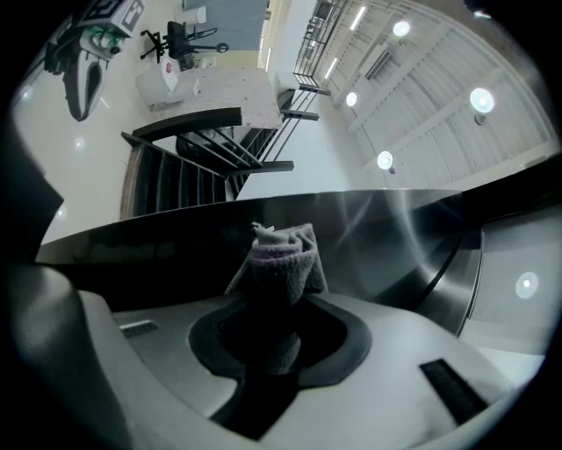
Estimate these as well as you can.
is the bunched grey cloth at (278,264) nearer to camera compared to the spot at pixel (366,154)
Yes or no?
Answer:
yes
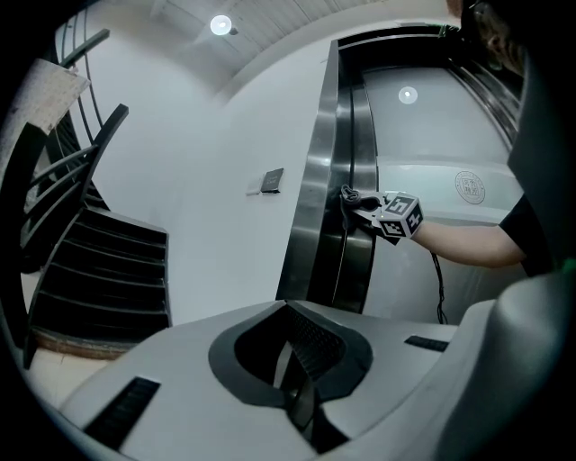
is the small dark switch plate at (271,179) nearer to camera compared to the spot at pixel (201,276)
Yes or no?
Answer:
yes
